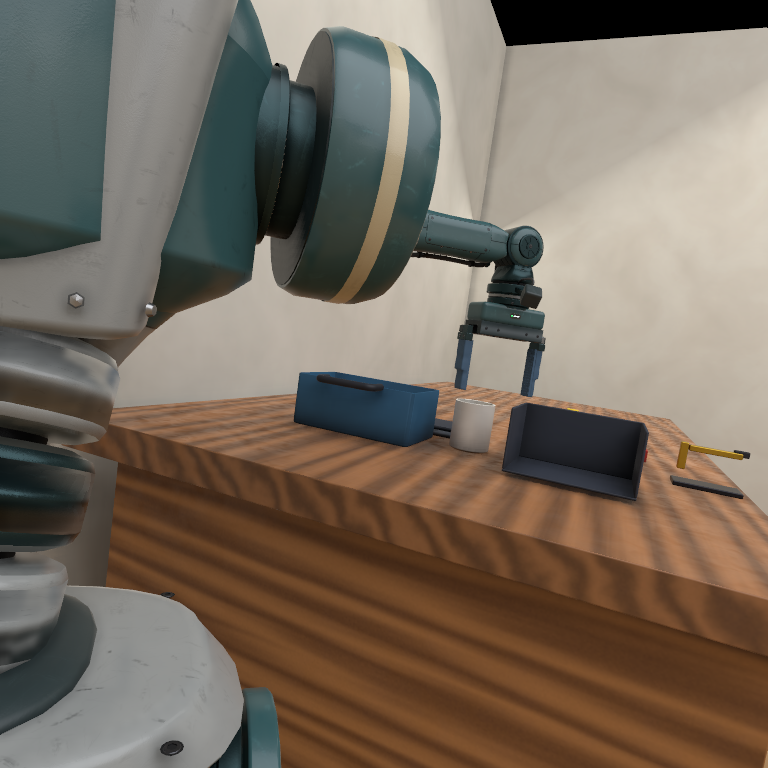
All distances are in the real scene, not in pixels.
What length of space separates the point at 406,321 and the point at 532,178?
1.211 metres

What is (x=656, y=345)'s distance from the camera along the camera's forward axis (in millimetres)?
2603

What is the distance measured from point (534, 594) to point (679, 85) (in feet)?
9.152

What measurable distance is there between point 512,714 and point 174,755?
497 millimetres

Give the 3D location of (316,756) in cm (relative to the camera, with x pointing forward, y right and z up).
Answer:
(70.7, -8.7, -47.8)

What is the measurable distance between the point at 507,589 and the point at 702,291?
95.25 inches

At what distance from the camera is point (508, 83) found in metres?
2.838

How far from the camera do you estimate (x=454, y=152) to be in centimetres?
237.5

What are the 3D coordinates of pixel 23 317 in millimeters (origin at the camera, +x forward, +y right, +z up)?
(234, -153, 28)

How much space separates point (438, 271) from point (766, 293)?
1.448 metres

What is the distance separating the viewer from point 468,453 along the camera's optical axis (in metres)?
0.919

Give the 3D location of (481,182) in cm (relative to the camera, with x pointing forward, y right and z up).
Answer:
(282.7, 50.1, 103.5)

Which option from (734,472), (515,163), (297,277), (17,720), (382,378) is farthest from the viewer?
(515,163)

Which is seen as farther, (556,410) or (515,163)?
(515,163)

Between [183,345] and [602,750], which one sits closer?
[602,750]

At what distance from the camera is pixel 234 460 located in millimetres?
684

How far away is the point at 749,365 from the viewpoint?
2.460m

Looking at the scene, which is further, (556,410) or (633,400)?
(633,400)

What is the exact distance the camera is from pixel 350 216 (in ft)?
1.077

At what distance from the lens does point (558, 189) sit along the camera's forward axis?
9.044 feet

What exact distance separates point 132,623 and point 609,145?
2.955 m

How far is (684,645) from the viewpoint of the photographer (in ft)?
1.767

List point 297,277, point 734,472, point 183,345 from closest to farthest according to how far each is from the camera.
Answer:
point 297,277 < point 183,345 < point 734,472
